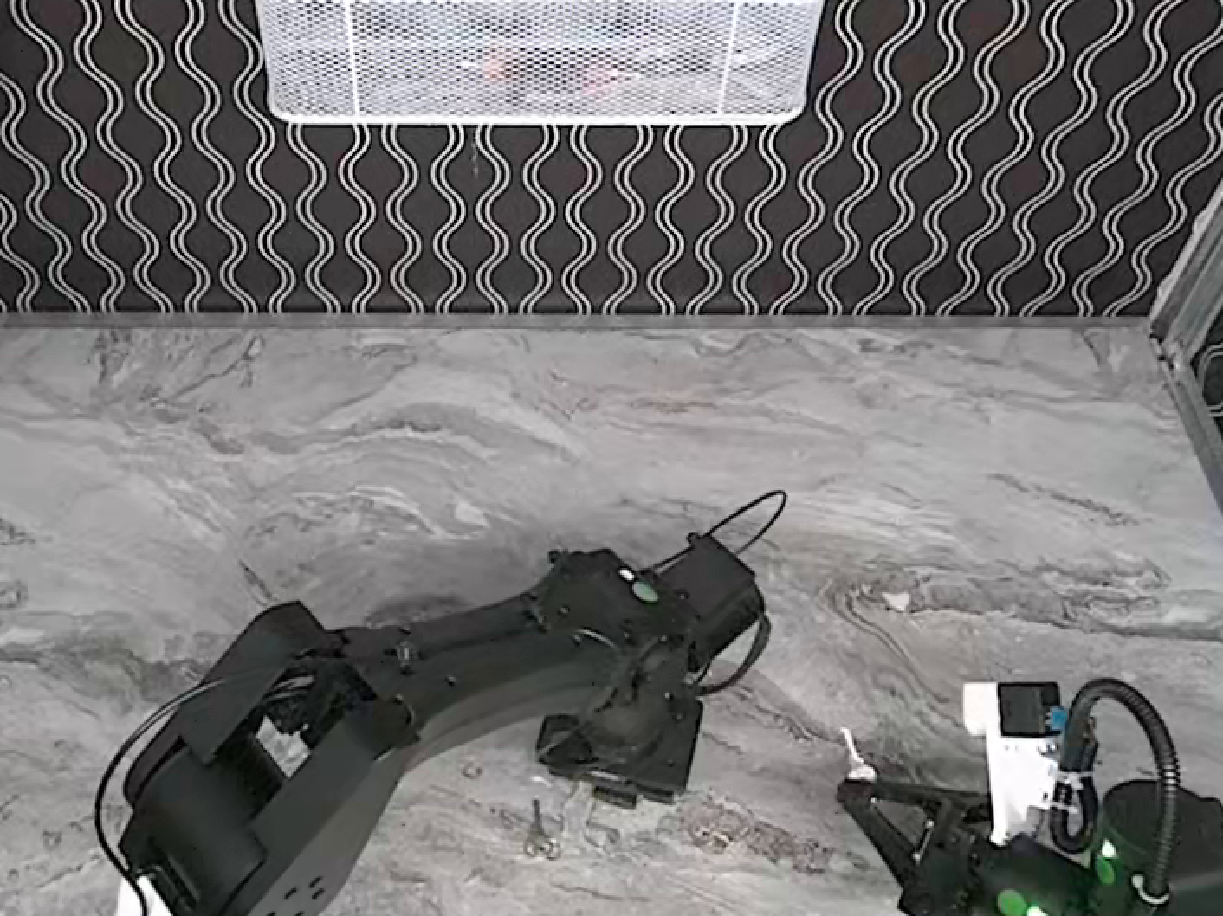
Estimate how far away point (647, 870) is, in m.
0.902
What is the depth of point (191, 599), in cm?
105.5
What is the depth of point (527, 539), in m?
1.077
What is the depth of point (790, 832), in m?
0.919
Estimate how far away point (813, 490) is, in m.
1.110
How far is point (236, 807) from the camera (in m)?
0.544
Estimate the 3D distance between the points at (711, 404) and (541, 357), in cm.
16.3
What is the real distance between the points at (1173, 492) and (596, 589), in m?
0.672
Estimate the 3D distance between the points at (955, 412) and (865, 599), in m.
0.233
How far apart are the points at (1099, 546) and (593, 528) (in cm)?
41.9
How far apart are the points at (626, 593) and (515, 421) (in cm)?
46.6
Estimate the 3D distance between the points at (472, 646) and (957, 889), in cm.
32.6
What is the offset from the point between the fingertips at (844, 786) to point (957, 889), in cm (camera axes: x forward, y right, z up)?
-9.4, 3.7, -3.3
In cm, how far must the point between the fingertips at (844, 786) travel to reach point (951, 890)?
10.9
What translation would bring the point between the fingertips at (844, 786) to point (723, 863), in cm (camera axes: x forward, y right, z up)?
9.2, -6.0, -7.7
